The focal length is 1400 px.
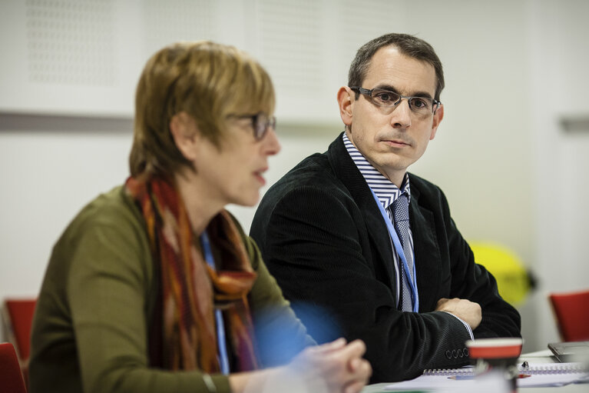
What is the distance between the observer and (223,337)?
9.47ft

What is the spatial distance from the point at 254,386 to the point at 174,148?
1.90 ft

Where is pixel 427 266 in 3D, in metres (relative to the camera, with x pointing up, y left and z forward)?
(-0.23, -0.44, 4.61)

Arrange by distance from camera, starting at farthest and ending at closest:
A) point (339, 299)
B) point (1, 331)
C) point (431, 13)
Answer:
point (431, 13) → point (1, 331) → point (339, 299)

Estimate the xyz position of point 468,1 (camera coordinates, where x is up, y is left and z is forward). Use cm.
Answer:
(149, -133, 1077)

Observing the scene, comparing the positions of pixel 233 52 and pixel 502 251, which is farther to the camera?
pixel 502 251

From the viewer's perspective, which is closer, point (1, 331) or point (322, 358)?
point (322, 358)

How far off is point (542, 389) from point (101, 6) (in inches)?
206

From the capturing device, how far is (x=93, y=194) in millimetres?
7898

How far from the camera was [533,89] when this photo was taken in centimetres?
1079

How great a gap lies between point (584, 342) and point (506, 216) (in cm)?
644

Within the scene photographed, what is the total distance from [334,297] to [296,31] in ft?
18.7

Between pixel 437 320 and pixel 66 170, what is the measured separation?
4.05 m

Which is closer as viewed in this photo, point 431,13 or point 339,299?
point 339,299

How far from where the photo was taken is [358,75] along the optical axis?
4.93 m

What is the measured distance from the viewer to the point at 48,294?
2615 millimetres

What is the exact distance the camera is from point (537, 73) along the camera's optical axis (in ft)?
35.4

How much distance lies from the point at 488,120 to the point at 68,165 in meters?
4.21

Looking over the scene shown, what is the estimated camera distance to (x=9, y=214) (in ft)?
24.1

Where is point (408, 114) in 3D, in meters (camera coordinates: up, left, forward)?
(0.27, -0.38, 4.66)

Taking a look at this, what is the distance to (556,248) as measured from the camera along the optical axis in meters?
10.9

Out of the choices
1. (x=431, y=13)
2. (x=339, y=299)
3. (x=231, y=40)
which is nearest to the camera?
(x=339, y=299)

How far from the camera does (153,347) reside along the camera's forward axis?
261cm
